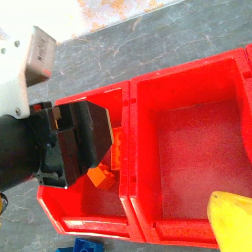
[request] Find the distance between the chunkier orange lego brick at 101,177 and the camera.
[reply] Somewhere near 27.0 centimeters.
[request] Is the chunkier orange lego brick at 101,177 left or right of the gripper, and by how much?
[reply] Something like 0.4 centimeters to the left.
